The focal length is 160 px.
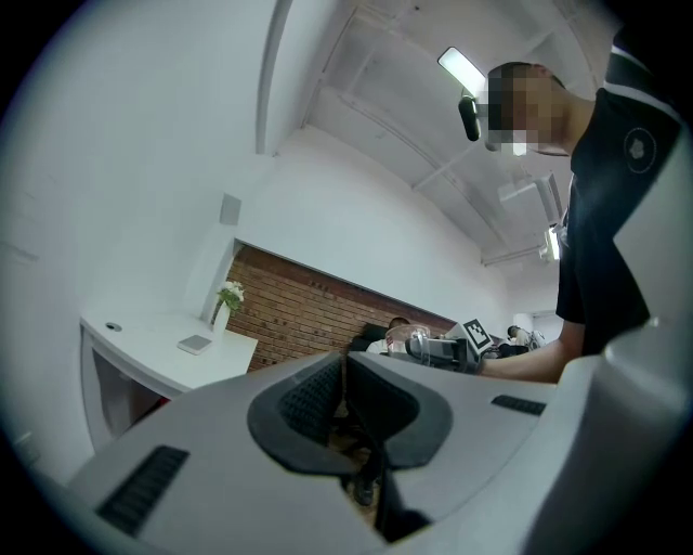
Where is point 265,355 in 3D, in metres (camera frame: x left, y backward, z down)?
(0.651, -1.176, 0.631)

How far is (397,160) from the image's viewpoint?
175.3cm

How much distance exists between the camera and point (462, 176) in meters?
1.763

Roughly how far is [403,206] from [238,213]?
1.792 metres

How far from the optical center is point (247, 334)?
114.2cm

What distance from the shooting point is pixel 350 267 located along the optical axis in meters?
1.474

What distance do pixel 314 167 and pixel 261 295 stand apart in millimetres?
1319

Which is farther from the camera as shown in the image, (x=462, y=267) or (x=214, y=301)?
(x=462, y=267)

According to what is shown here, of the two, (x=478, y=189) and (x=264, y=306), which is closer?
(x=264, y=306)

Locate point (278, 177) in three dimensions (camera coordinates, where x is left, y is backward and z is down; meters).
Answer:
(0.605, -1.276, -0.901)

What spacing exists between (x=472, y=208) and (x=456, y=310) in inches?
63.24

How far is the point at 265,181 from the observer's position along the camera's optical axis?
120.4 centimetres

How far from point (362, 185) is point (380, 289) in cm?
115.2

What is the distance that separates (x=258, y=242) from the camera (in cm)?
115.9

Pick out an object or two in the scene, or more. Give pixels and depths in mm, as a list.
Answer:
- cup (425,346): 209 mm

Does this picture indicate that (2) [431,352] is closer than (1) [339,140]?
Yes

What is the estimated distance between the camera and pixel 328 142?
5.118 feet

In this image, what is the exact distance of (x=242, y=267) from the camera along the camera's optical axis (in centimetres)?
120.3
